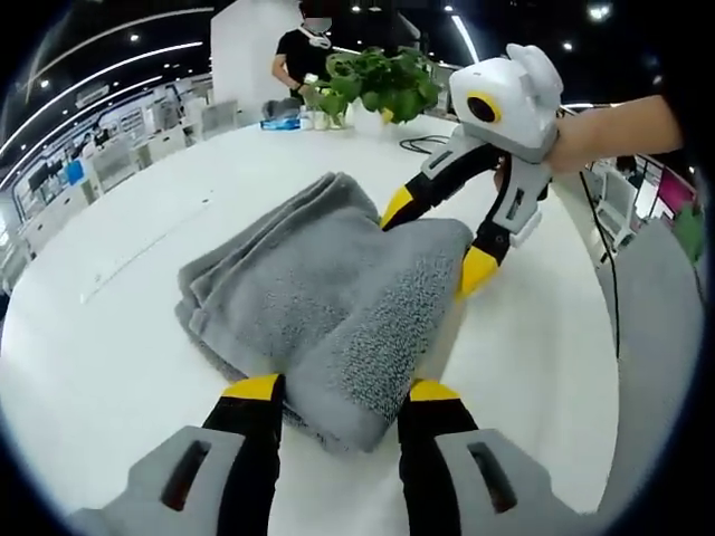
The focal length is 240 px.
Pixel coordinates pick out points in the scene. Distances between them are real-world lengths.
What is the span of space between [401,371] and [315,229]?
0.13 m

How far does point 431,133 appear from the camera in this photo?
751 mm

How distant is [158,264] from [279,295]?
0.602 ft

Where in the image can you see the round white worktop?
[99,367]

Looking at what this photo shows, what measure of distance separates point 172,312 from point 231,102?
2.86 meters

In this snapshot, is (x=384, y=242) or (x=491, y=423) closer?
(x=491, y=423)

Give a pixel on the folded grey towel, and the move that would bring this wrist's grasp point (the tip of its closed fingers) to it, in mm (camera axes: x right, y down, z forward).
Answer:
(324,303), offset (-13, -32, 16)

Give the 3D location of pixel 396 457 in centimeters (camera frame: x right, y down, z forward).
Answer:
(2.5, 10.3, 10.0)

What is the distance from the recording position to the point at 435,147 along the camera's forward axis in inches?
22.06

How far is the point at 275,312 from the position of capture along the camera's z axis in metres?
0.14

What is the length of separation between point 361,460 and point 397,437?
24 millimetres

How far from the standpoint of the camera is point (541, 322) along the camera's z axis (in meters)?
0.17

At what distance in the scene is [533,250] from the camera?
24.5 centimetres

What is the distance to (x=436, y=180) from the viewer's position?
187 millimetres

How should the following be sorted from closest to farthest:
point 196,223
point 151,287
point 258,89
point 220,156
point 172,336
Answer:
point 172,336
point 151,287
point 196,223
point 220,156
point 258,89

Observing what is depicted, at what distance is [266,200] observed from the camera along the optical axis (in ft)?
0.97

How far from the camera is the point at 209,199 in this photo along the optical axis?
0.31m

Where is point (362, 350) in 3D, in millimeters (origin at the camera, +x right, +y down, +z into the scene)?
(6, 37, 108)

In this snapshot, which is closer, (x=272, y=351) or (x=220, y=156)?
(x=272, y=351)
